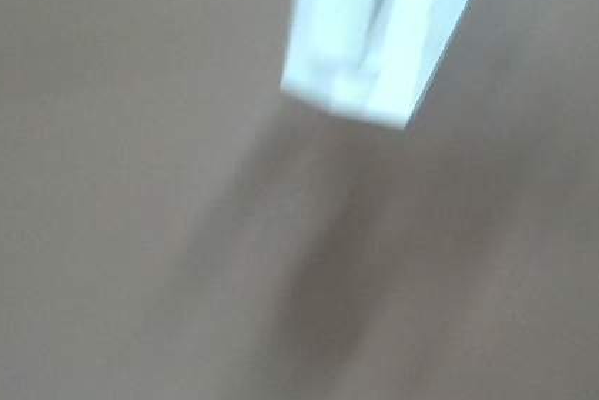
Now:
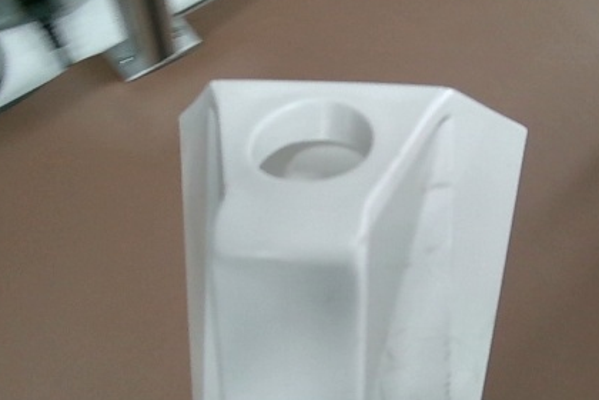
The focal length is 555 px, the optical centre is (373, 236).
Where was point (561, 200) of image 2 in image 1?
[317, 125]
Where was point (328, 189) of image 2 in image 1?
out of view
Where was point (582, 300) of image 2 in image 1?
[362, 220]
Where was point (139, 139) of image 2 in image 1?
out of view
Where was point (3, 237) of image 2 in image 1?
out of view
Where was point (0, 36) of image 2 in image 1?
out of view
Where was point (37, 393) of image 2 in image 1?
out of view
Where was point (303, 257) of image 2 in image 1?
out of view
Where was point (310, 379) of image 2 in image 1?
out of view
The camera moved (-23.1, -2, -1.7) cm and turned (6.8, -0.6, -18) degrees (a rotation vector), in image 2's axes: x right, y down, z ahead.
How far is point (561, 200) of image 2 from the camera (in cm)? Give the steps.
Same point in image 1: (317, 125)
Lens distortion: small
With the camera's turn undone = (317, 125) rotated by (-6.8, 0.6, 18) degrees = (350, 181)
Parallax in x = 350 - 561 = -211 px
Pixels from centre = 350 - 373 = -23 px
Depth = (focal length * move right - pixels from centre * move ahead) / parallax = (555 * (-23.1) - (-23) * (-1.7)) / (-211) = (-12820.5 - 39.1) / (-211) = -12859.6 / (-211) = 60.9 cm
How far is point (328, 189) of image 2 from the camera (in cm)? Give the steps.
Same point in image 1: out of view, so can't triangulate
Estimated depth: about 9.1 cm
